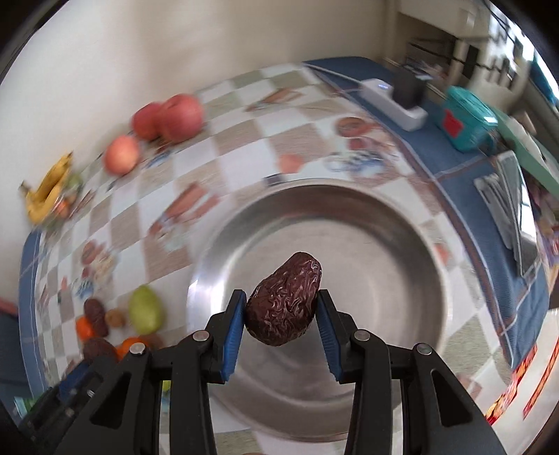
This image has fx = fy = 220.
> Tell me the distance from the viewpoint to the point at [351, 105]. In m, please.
Looks like 0.267 m.
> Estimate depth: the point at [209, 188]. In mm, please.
It's roughly 248 mm from the lens.
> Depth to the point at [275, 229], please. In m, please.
Maybe 0.215 m.
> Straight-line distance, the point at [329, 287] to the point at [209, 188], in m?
Around 0.179 m.
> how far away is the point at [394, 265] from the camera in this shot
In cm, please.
I'd say 18.7 cm.
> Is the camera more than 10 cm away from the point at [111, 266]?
yes
